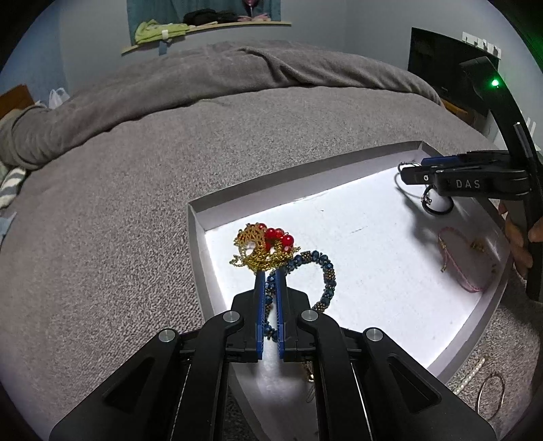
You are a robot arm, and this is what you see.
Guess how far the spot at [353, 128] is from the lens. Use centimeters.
29.6 cm
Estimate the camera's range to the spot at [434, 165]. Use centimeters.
13.7 cm
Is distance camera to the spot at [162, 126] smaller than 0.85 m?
Yes
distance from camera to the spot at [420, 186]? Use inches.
7.8 in
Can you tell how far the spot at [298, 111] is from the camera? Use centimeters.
34.5 cm
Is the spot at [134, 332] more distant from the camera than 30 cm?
No
